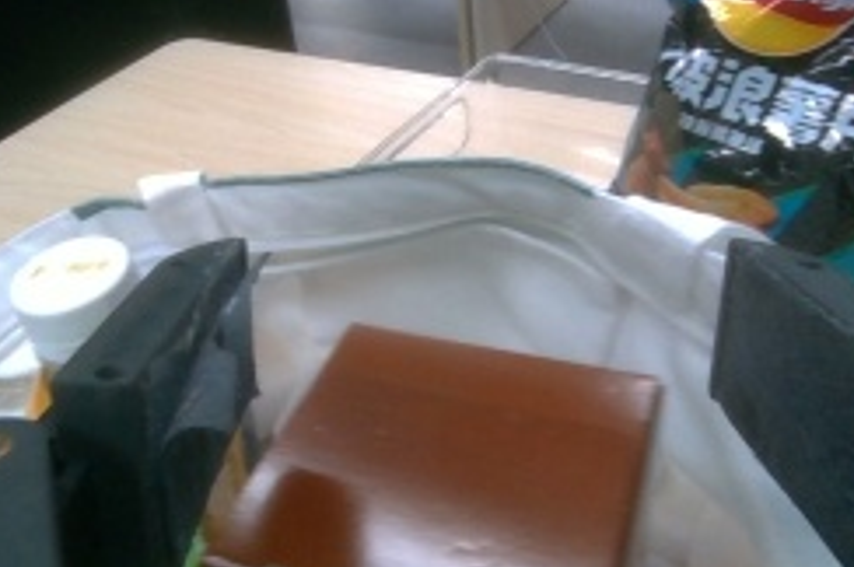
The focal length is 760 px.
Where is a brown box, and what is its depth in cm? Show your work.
Pixel: (463, 491)
Endpoints: (270, 451), (630, 525)
Size in pixels = √((630 − 270)² + (525 − 451)²) = 368 px
Physical size ≈ 4.8 cm
Depth = focal length × physical size ÷ size in pixels = 760 × 4.8 ÷ 368 = 9.9 cm
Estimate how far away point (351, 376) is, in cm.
12.3
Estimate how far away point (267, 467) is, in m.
0.10
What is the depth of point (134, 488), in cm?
6.9
